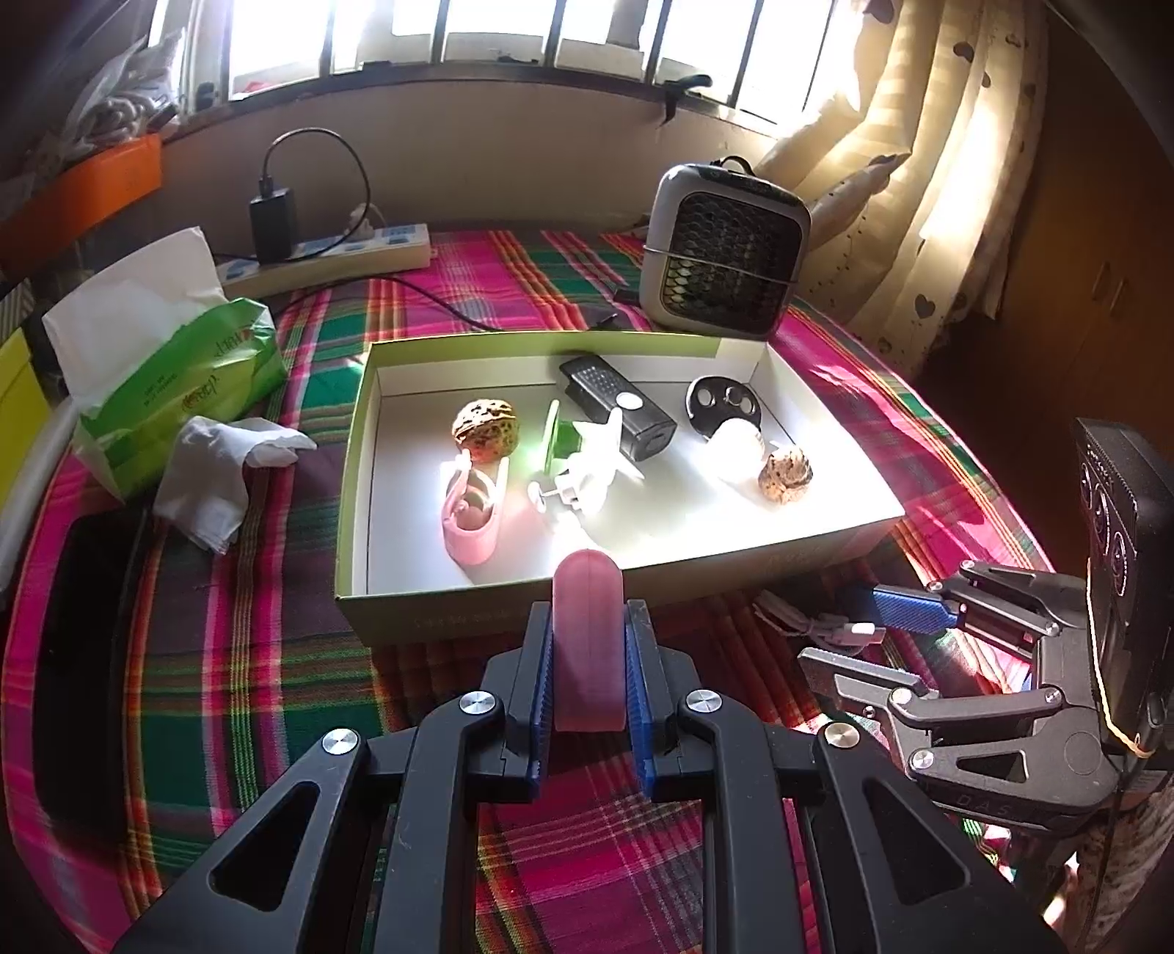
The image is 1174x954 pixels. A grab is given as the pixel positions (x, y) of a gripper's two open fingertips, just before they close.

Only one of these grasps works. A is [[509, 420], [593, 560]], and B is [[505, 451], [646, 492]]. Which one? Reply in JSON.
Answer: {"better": "B", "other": "blocked"}

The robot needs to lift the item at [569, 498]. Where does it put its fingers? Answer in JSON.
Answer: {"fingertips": [[515, 468], [632, 488]]}

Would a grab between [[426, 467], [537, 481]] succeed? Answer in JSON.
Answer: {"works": false, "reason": "blocked"}

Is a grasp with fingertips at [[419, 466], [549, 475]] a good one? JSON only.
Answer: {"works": false, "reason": "blocked"}

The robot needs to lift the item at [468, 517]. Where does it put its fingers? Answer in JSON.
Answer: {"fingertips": [[432, 503], [518, 512]]}

